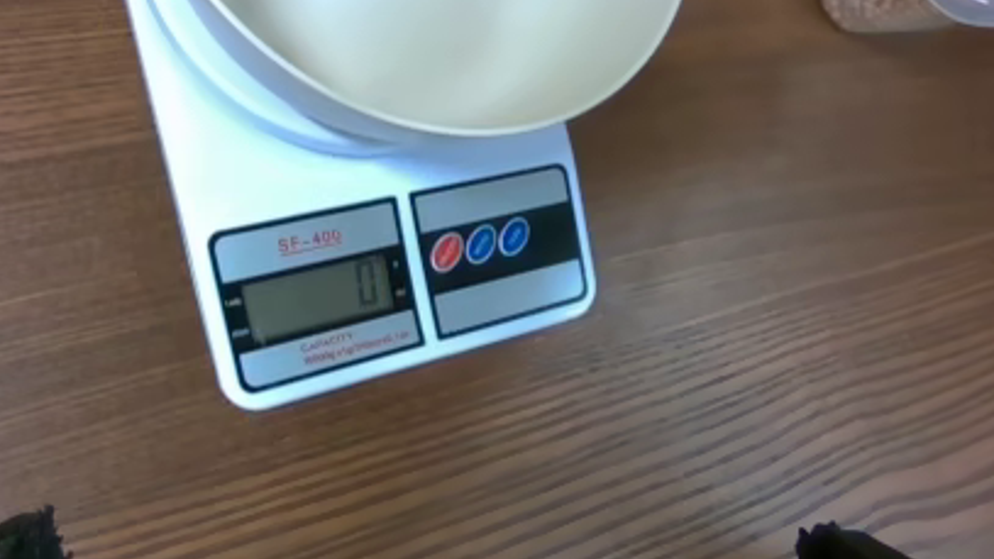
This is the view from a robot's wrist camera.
Whats the length of the display
Answer in a sentence. -> From one end to the other, the display is roughly 2.0 inches.
What does the display measure across? Answer in a sentence. -> The real-world width of the display is close to 0.8 inches.
camera to the display distance pls
Answer in a sentence. -> By my estimate, the display is 10.7 inches from the camera.
